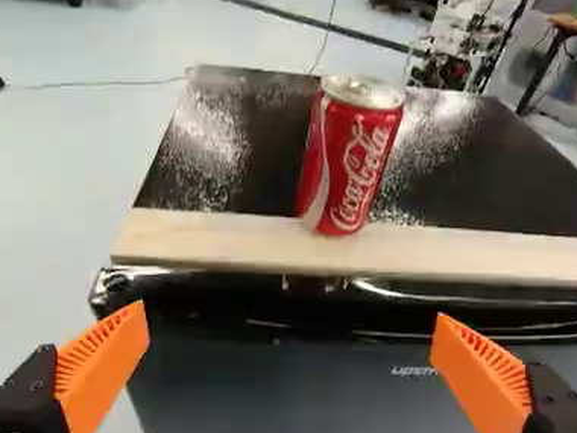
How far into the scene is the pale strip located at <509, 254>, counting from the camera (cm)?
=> 28.7 cm, roughly.
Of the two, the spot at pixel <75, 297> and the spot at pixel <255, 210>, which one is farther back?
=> The spot at pixel <75, 297> is more distant.
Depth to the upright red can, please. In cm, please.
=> The depth is 23.6 cm.
